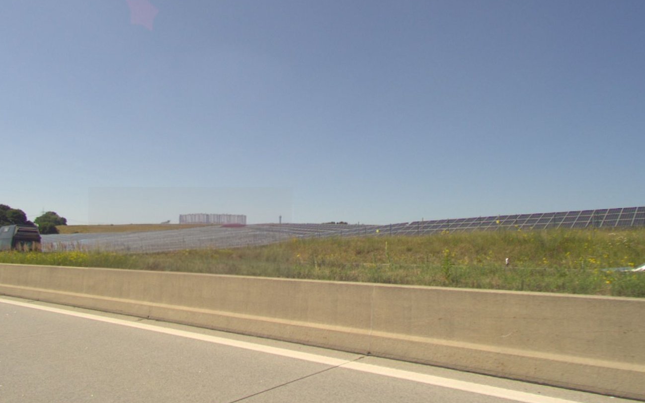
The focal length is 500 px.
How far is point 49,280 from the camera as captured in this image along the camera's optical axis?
12.0 m

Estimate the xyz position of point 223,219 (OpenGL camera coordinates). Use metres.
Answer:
(-5.66, -1.02, -27.78)

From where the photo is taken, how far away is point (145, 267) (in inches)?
402

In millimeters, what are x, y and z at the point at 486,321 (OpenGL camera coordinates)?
(1807, -1302, -5638)

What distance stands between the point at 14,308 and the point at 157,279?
14.4ft

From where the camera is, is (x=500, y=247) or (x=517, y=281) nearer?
(x=517, y=281)

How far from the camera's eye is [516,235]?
1199 inches

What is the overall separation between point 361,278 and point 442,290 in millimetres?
2155

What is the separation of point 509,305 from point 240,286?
4.18 m

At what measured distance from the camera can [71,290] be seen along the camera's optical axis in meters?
11.2

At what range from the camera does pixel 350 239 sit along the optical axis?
37.8 metres

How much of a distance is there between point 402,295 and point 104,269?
7.26m

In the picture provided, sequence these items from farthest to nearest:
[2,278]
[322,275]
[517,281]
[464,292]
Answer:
[2,278] > [322,275] > [517,281] > [464,292]

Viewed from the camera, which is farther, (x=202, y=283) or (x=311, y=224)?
(x=311, y=224)

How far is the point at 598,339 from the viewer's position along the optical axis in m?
5.04

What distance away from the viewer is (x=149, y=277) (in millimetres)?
9522

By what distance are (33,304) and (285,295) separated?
789cm

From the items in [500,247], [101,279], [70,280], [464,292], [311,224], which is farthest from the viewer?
[500,247]

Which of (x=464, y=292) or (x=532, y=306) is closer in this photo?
(x=532, y=306)

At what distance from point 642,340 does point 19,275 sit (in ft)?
46.7

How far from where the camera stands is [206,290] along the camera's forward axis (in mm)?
8417

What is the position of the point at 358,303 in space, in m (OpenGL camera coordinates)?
(0.47, -1.33, -6.60)

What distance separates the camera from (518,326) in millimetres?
5436
